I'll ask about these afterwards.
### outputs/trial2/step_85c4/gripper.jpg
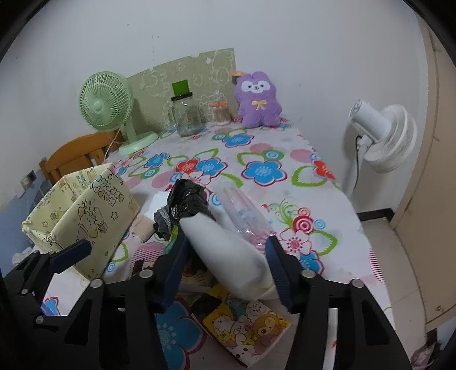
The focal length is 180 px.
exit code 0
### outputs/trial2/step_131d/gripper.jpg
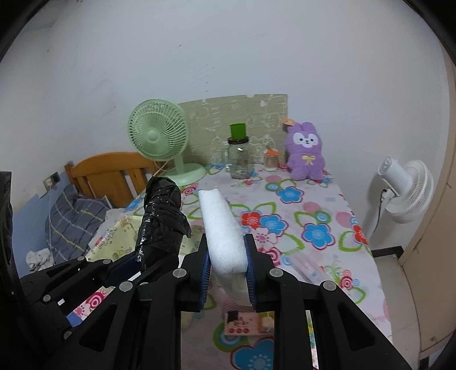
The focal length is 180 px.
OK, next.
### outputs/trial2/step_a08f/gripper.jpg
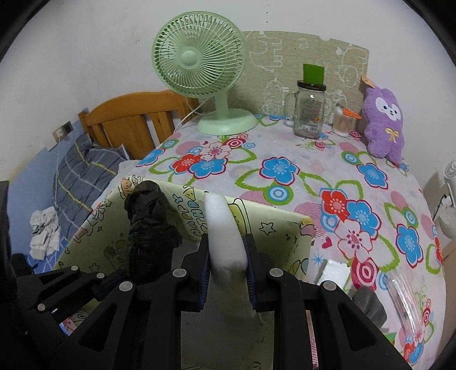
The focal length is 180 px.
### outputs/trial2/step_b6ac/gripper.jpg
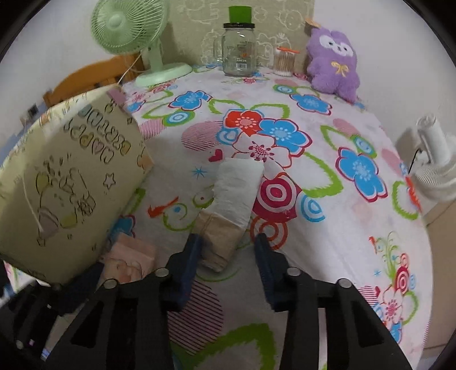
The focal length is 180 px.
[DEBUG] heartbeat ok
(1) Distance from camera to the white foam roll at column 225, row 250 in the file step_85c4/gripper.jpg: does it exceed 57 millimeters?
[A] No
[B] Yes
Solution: B
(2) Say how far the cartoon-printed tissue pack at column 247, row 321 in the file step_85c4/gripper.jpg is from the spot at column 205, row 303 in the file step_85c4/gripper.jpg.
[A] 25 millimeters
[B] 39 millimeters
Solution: B
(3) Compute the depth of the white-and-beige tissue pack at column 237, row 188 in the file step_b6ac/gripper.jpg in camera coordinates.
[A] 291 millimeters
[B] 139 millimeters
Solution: B
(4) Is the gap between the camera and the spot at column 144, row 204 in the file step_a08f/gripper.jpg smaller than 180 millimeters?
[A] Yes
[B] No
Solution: A
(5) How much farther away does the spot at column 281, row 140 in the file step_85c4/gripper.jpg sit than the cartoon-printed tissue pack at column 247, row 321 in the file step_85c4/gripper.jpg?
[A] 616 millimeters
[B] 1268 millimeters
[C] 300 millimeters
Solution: C
